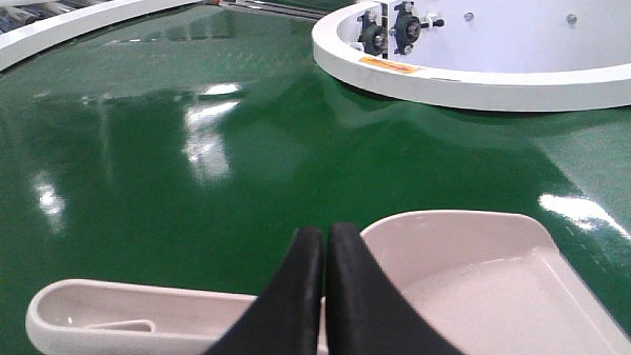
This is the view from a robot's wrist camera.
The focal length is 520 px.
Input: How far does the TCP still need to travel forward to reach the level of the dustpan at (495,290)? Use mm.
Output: The dustpan at (495,290) is 162 mm ahead.
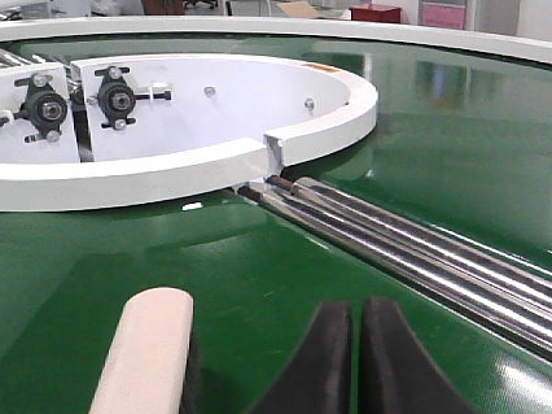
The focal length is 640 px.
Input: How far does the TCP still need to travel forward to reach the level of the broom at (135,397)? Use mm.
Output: The broom at (135,397) is 124 mm ahead.
